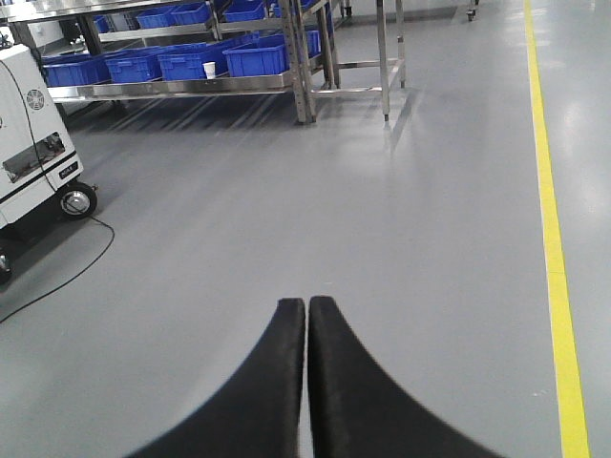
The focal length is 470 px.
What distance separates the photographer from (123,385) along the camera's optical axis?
140.6 centimetres

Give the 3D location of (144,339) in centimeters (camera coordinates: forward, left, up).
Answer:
(155.9, 52.4, -41.4)

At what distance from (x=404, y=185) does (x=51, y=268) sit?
1566 millimetres

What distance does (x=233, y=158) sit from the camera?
8.774ft

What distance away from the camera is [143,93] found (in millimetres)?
3020

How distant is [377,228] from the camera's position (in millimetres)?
1882

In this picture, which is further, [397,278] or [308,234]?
[308,234]

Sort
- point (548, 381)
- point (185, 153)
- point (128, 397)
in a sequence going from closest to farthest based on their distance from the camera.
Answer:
point (548, 381)
point (128, 397)
point (185, 153)

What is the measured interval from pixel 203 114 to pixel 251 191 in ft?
4.37

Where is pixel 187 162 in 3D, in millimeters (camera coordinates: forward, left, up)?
(2725, 674, 293)

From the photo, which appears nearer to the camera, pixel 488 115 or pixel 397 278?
pixel 397 278

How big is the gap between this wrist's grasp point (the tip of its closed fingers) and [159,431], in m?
1.32

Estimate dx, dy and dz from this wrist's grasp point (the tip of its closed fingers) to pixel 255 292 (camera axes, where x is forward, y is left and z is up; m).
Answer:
(1.544, 0.173, -0.249)

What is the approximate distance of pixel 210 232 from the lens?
2051 millimetres

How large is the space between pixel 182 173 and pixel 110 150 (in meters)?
0.80

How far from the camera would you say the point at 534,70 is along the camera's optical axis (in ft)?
10.20

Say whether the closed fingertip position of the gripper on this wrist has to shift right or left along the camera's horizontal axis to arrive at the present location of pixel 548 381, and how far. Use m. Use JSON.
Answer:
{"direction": "right", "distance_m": 0.617}

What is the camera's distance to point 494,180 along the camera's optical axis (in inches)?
80.72

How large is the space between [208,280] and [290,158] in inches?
39.23

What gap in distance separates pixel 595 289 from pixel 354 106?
6.438 ft

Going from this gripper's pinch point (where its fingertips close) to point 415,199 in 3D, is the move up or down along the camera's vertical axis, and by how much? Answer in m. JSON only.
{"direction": "up", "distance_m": 0.088}

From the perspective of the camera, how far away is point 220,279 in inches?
69.49

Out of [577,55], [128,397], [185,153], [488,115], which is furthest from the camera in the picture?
[577,55]

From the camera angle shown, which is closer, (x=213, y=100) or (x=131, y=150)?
(x=131, y=150)

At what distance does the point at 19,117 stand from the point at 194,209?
799 millimetres

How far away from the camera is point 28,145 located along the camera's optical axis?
6.572 feet

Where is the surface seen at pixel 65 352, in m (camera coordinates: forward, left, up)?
(1.566, 0.785, -0.458)
